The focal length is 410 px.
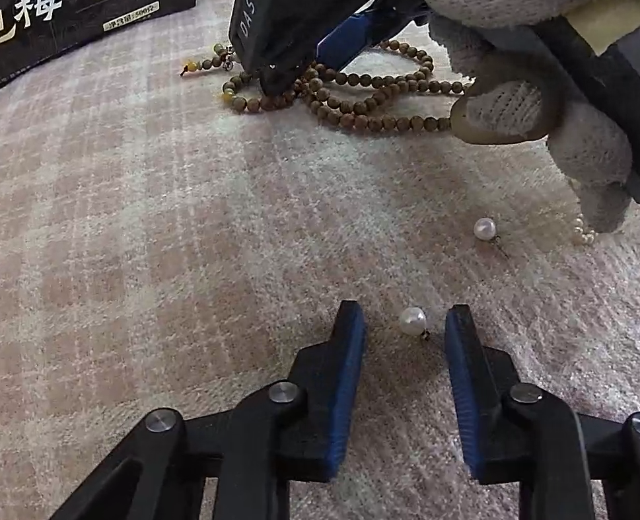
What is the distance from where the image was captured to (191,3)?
0.26 metres

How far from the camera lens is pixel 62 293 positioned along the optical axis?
5.15 inches

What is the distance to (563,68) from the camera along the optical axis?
79 millimetres

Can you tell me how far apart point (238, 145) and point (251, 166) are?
0.01 m

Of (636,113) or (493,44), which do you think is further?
(493,44)

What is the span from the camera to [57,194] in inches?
6.14

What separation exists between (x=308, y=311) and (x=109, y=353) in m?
0.07

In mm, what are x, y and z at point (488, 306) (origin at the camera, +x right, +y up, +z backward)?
(56, -17, -129)

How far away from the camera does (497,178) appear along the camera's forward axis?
0.16 meters

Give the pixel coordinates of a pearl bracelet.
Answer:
(583, 234)

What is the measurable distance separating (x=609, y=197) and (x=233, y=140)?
14.9 cm

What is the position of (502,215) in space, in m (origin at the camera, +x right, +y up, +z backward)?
(0.073, 0.017, -0.151)

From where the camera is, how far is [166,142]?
17.3cm

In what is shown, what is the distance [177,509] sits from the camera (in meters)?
0.06

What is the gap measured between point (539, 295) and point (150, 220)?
14.8 cm

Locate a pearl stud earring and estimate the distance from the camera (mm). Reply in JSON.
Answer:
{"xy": [411, 321], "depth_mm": 124}

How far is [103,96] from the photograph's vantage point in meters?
0.20

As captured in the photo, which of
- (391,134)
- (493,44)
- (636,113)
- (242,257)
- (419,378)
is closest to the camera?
(636,113)

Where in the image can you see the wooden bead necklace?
(372, 98)

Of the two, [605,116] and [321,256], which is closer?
[605,116]
